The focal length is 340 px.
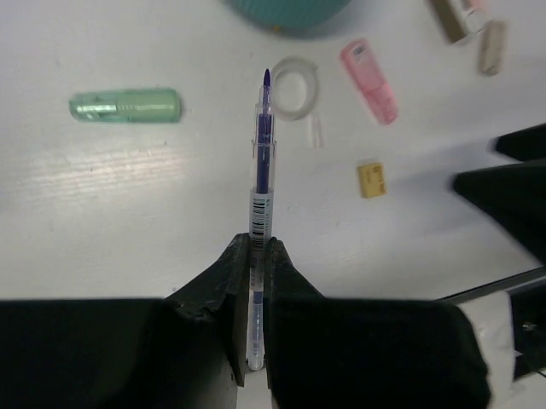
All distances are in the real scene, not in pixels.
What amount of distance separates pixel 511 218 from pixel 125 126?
0.940 feet

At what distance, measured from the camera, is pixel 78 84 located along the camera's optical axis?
0.270 m

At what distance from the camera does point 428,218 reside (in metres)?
0.359

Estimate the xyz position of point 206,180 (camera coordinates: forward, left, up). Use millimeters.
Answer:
(300, 59, 24)

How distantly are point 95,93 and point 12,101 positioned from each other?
6.2 centimetres

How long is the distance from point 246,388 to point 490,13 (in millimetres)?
464

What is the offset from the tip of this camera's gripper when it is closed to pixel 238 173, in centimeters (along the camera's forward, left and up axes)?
(15.7, 2.5, 4.8)

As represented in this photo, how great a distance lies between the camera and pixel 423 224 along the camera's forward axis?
0.358m

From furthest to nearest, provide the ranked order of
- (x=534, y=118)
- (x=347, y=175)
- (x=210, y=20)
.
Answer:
(x=534, y=118) > (x=347, y=175) > (x=210, y=20)

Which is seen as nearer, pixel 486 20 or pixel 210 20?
pixel 210 20

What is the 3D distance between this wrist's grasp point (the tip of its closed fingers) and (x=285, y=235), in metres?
0.174

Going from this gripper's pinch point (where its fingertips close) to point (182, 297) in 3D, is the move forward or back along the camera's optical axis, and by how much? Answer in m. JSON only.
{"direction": "back", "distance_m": 0.070}

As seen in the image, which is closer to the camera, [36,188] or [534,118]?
[36,188]

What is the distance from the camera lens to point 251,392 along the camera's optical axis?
0.319 metres

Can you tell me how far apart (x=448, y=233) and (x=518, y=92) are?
180mm

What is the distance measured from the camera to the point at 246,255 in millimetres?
118

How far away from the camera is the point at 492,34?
349 mm

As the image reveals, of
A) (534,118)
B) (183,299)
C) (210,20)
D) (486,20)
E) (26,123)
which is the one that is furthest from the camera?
(534,118)

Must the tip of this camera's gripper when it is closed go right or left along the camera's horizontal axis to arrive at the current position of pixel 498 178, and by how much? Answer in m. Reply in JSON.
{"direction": "right", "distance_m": 0.133}

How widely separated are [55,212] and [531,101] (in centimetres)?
50.4

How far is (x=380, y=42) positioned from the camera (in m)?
0.330

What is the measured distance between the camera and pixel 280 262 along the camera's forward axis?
107 mm

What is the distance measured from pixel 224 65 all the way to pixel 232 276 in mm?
250

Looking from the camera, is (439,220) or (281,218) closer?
(281,218)

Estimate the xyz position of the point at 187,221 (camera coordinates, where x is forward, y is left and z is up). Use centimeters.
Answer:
(29.9, 7.6, -1.3)

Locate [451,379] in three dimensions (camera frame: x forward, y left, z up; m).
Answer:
(0.029, -0.016, -0.015)

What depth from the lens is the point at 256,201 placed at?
0.130 meters
